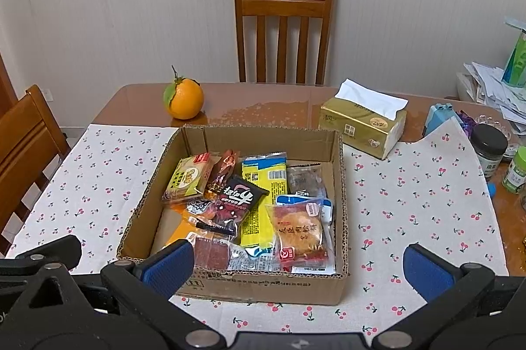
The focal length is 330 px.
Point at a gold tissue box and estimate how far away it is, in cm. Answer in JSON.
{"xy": [364, 125], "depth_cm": 52.7}
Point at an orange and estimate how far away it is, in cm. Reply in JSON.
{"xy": [184, 99], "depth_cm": 57.8}
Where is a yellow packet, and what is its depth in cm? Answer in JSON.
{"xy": [263, 201], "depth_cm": 43.7}
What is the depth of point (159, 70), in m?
1.379
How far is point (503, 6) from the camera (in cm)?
104.3
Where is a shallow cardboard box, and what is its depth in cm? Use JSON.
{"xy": [266, 289], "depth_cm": 32.8}
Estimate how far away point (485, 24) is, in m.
1.118
